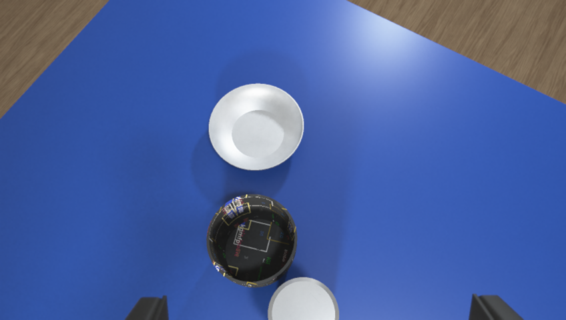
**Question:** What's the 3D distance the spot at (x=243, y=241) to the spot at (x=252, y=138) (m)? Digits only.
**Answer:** 0.138

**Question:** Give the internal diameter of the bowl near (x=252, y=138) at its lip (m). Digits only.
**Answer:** 0.120

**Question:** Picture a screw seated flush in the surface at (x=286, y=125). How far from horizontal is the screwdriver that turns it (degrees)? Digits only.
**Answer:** 61

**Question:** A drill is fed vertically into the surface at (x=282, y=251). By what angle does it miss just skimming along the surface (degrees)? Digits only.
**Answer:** 90

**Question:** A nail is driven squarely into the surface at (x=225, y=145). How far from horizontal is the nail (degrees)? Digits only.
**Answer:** 55

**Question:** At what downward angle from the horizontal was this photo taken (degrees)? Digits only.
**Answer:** 69

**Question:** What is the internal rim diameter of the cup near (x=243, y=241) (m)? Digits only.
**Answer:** 0.091

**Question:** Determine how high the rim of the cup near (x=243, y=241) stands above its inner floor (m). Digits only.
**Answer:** 0.080

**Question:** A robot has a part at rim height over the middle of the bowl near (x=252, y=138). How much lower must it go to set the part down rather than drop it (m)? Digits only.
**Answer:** 0.025

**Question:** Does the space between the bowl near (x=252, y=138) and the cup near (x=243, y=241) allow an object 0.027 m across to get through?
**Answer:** Yes.

